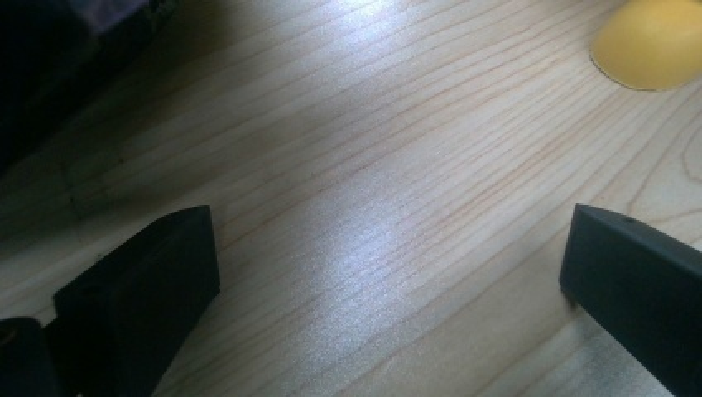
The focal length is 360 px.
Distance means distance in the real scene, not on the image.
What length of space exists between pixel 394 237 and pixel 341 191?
2.2cm

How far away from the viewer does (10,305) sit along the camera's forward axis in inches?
3.75

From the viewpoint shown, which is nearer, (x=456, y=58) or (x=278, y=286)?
(x=278, y=286)

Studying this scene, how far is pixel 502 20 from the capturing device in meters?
0.145

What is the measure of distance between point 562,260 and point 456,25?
9.8cm

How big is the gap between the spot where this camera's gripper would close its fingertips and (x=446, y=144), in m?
0.034

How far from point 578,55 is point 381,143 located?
0.285ft

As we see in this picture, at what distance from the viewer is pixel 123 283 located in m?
0.057

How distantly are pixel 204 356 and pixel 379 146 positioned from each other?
7.9 centimetres

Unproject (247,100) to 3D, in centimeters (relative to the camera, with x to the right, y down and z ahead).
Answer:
(-3.7, -3.5, 12.6)

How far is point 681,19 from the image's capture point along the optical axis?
0.114 meters

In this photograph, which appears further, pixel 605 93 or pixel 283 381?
pixel 605 93

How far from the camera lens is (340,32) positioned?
0.464 ft

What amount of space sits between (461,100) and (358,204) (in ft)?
0.179

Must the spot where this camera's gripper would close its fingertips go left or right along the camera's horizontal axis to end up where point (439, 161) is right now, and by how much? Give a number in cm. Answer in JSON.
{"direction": "right", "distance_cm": 1.9}

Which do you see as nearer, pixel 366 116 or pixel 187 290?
pixel 187 290

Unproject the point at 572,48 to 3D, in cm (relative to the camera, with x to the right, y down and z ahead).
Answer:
(8.5, -5.8, 13.8)

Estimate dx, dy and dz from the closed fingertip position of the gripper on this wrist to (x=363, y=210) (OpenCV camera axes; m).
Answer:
(-0.006, -0.004, -0.005)

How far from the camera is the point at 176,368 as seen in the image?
0.090 metres

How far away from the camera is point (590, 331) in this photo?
0.094 metres

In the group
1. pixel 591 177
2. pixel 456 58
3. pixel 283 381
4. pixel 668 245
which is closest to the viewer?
pixel 668 245

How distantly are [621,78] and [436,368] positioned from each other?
12.2cm

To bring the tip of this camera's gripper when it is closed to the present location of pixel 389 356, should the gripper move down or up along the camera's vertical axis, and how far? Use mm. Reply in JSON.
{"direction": "down", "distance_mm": 33}

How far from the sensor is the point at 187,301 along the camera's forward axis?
75 mm

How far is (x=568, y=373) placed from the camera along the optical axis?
9.0cm

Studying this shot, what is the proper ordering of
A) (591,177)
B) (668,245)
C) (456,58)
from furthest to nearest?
(456,58)
(591,177)
(668,245)

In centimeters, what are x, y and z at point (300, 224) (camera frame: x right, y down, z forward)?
(-1.5, 0.8, 10.6)
